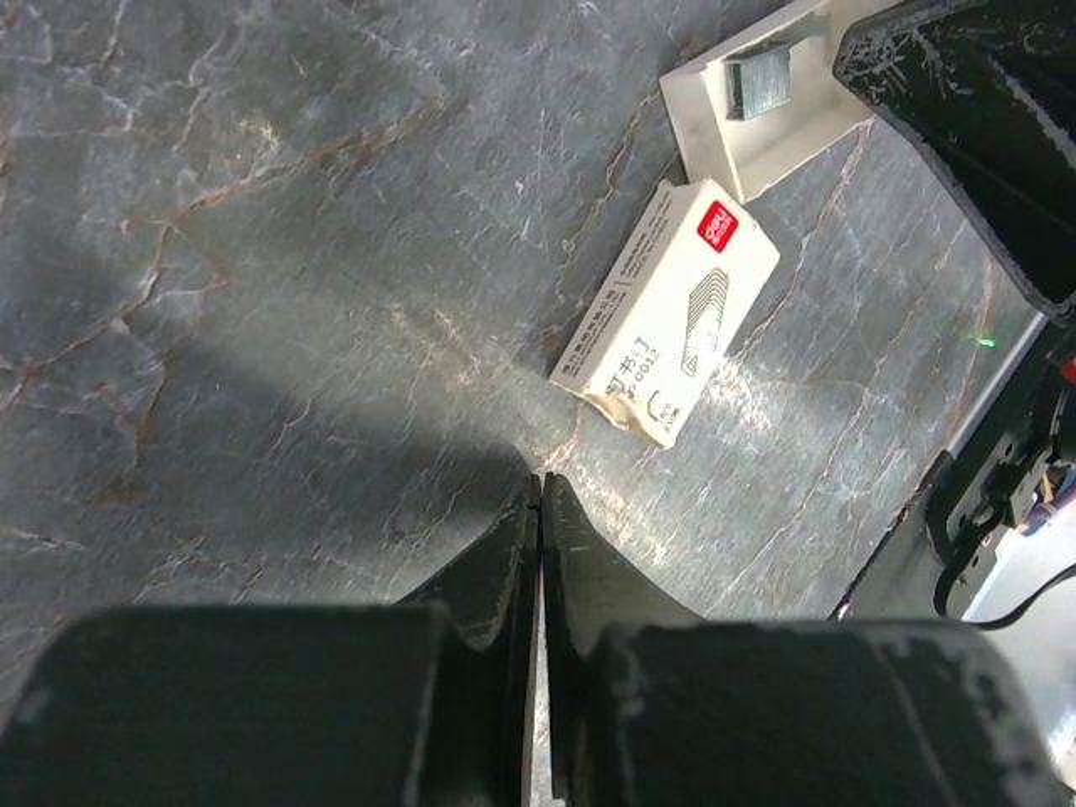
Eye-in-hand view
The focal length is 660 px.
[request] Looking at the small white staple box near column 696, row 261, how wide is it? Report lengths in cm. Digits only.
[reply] 3.2
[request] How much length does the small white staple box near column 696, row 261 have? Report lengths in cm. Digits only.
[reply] 5.4
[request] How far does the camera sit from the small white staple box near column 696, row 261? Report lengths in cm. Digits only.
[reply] 13.9
